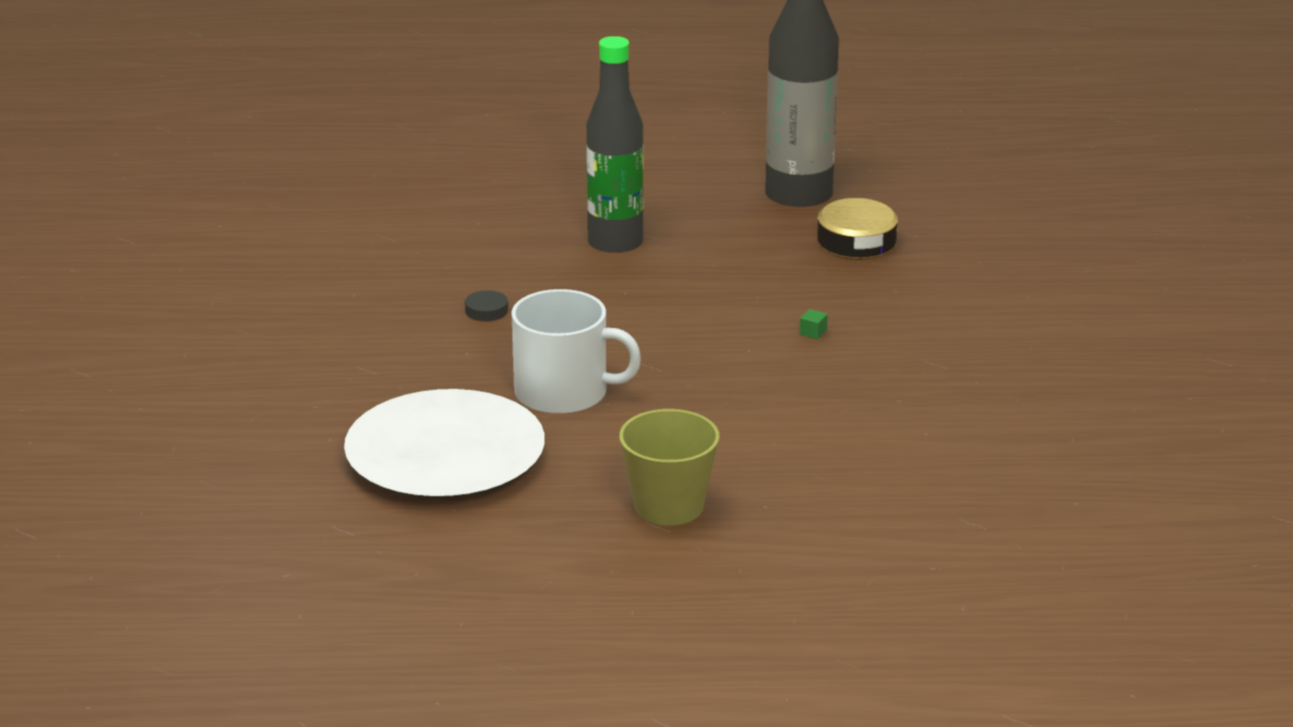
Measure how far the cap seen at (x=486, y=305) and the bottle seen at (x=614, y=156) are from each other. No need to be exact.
0.2 meters

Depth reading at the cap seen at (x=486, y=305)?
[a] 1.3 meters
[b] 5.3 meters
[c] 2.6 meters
[c]

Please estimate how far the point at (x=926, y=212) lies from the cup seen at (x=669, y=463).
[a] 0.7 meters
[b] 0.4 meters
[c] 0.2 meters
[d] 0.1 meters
[a]

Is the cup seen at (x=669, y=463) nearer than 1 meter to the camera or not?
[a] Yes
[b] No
[b]

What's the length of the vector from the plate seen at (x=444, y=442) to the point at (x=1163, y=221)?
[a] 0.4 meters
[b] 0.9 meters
[b]

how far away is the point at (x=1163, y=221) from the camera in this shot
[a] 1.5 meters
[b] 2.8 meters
[b]

